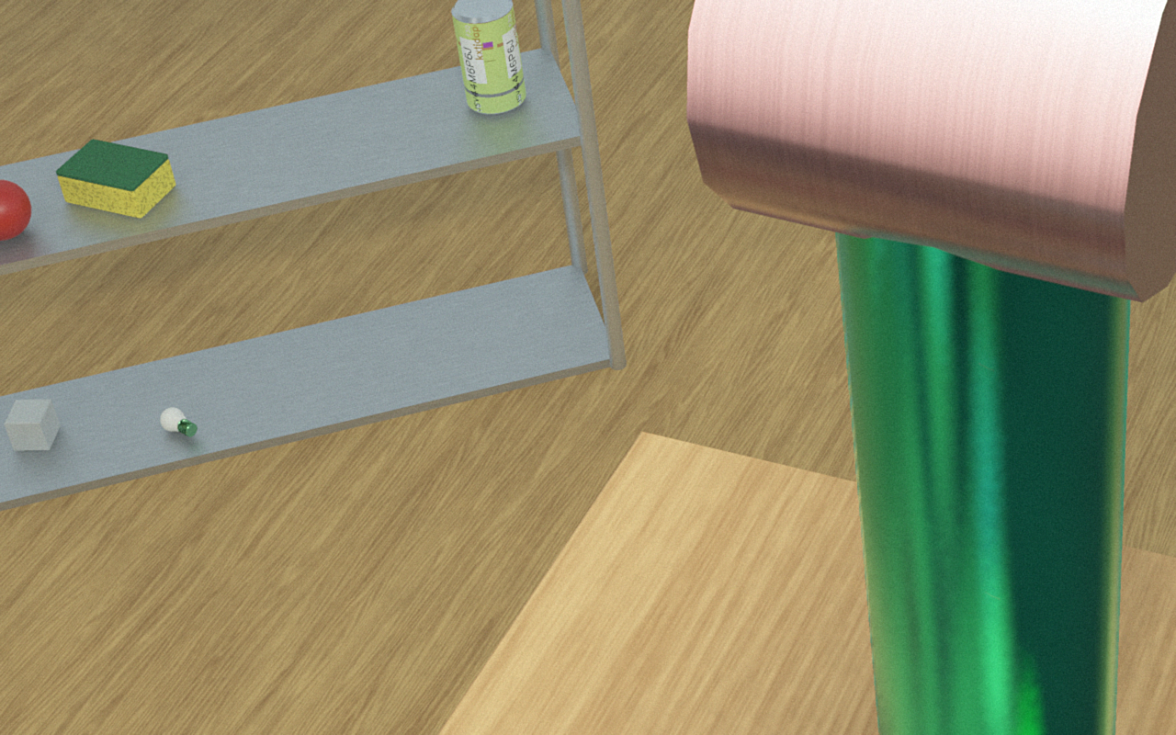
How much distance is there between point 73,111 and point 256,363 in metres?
0.730

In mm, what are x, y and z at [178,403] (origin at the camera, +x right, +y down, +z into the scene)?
(-481, 43, 2503)

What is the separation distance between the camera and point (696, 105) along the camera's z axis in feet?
1.610

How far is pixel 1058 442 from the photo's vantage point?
1.776ft

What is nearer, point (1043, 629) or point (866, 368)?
point (866, 368)

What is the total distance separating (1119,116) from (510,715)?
73.3cm

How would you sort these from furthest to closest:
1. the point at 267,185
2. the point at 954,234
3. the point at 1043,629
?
the point at 267,185 > the point at 1043,629 > the point at 954,234

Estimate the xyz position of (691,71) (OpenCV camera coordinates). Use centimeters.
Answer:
(2.4, -6.8, 48.8)

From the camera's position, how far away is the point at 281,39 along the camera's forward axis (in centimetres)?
317.3

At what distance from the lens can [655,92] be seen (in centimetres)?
294.2

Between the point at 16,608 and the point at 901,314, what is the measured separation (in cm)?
190.9

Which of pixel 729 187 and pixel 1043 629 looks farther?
pixel 1043 629

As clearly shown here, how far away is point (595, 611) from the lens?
1169 mm

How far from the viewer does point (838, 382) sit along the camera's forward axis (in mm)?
2420

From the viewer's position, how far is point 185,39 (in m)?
3.205

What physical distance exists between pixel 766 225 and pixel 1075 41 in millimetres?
2233

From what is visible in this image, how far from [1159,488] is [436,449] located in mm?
789

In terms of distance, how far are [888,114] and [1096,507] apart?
155mm

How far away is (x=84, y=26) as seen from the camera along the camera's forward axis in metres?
3.271

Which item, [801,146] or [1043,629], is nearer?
[801,146]

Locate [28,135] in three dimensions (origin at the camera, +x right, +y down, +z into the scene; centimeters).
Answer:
(-79.7, -33.1, 303.7)

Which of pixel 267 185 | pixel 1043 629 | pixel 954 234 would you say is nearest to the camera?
pixel 954 234

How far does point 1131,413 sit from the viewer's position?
2324mm
